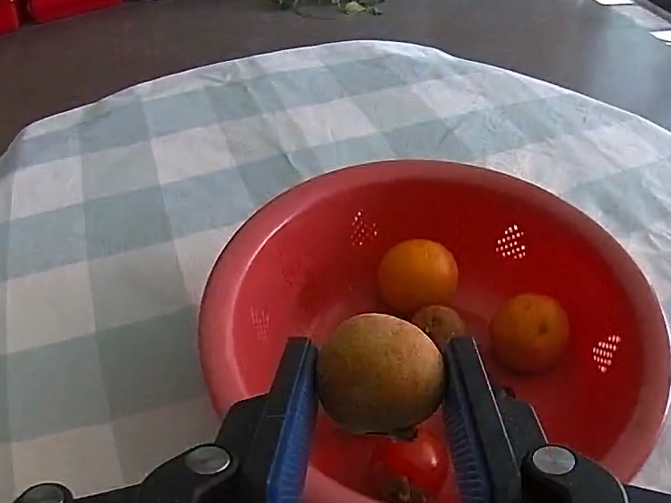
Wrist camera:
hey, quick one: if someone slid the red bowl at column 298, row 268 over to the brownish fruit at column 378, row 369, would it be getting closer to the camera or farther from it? closer
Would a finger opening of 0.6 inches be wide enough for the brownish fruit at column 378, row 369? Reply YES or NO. NO
